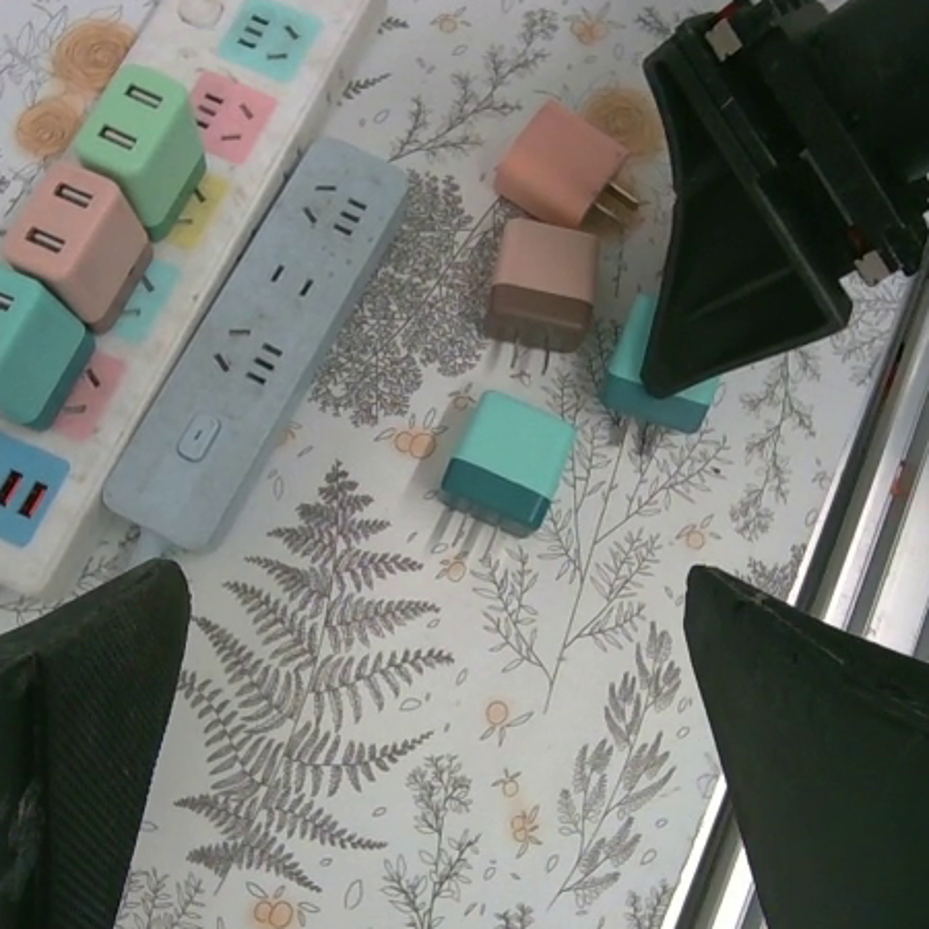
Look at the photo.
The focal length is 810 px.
Prompt: To centre the teal cube plug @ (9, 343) in a zoomed-in view, which direction should the view window pan, right or left?
Response: Left

Prompt: If this image had been mistakenly mirrored left-to-right, on which side of the long white power strip @ (238, 34) would the teal charger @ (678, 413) appear, right or left?
Response: Left

Prompt: Which direction should the teal charger be nudged, right or left, to bring it sideways toward the pale grey-blue power strip @ (242, 374) in the picture?
Response: Left

Prompt: Suppose the frame were flipped horizontally; would the teal cube plug then be rightward of the pale grey-blue power strip @ (242, 374)?
Response: Yes

Prompt: After rotating the image 180 degrees, would the teal charger be shown lower than the long white power strip @ (238, 34)?
Response: No

Prompt: From the camera's view, if a tape measure were pulled out from the long white power strip @ (238, 34) to reach the gripper, which way would it extend, right or left?
Response: Right

